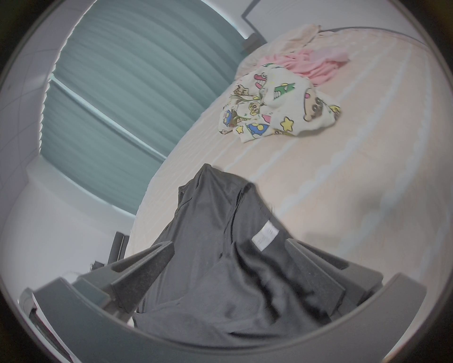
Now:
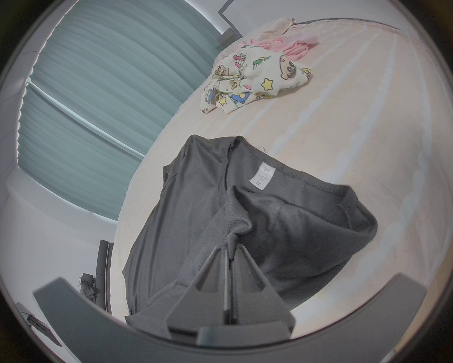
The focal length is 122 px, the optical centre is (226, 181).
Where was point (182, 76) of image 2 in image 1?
[204, 81]
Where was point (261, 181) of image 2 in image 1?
[262, 240]
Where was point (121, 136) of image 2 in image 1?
[144, 137]
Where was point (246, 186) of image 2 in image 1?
[249, 240]
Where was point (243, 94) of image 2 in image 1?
[261, 126]
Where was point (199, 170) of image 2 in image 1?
[211, 206]
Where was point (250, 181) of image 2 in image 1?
[253, 238]
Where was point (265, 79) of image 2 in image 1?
[286, 118]
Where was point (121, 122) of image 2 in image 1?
[144, 124]
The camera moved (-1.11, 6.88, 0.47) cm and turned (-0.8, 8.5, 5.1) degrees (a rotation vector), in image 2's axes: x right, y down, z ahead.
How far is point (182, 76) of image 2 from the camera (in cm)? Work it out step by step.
Match in image 1: (204, 81)
Lens distortion: too large to triangulate
Depth ≈ 106.6 cm
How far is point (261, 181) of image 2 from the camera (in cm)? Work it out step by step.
Match in image 1: (262, 240)
Lens distortion: too large to triangulate
Depth ≈ 14.2 cm
